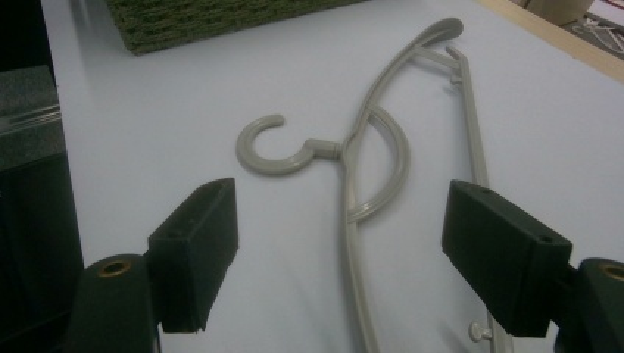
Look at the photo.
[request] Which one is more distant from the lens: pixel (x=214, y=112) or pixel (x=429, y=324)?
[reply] Pixel (x=214, y=112) is further.
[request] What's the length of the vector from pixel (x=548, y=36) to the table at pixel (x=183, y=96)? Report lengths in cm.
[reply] ~45.6 centimetres
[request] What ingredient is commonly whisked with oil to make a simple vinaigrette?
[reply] Vinegar
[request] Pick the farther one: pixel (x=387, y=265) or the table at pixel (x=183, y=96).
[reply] the table at pixel (x=183, y=96)
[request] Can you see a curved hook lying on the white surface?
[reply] Yes, there is a curved hook lying on the white surface.
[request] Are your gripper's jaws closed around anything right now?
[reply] No, the jaws are open with nothing clamped between them.
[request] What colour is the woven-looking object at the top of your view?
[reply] The woven-looking object is green.
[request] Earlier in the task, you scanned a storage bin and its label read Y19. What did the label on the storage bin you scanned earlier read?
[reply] The label on the storage bin read Y19.
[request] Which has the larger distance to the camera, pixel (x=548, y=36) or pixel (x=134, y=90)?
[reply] It would be pixel (x=548, y=36).
